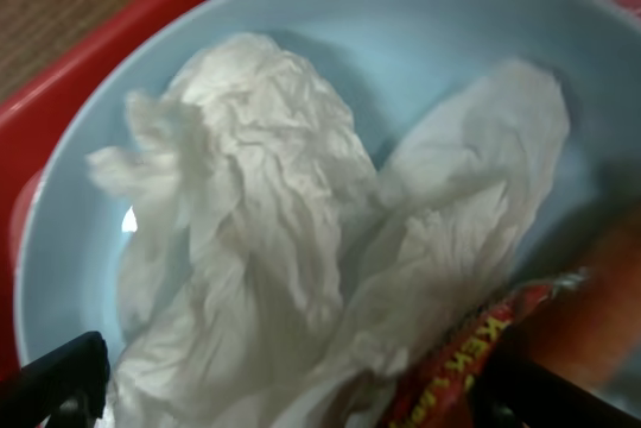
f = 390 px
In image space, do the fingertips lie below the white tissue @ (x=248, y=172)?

yes

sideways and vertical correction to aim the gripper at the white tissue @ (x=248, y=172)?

0.3 inches left, 1.7 inches up

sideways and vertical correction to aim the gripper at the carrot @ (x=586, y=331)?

2.9 inches right, 0.3 inches up

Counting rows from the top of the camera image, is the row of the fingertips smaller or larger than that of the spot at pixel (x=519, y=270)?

larger

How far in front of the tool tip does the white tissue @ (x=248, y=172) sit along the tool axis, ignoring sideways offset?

about 0.3 inches

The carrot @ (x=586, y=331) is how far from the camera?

about 3.6 inches

